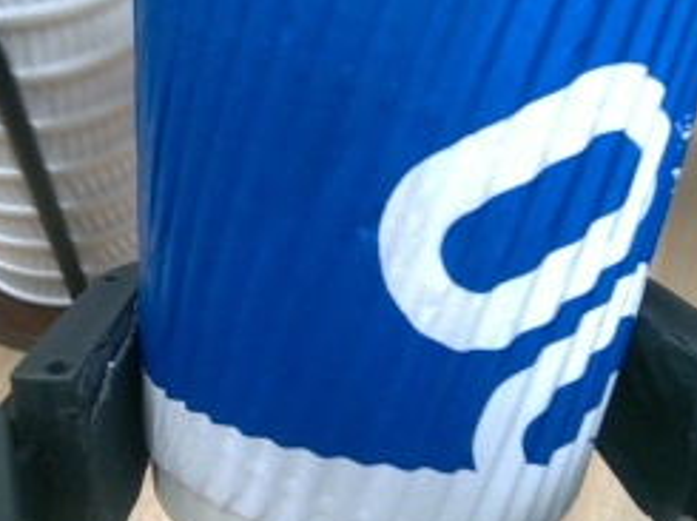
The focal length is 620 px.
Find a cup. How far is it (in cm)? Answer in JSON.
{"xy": [416, 92], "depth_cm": 4.9}
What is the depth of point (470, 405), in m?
0.06
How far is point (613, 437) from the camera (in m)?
0.08
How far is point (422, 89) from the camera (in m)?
0.05
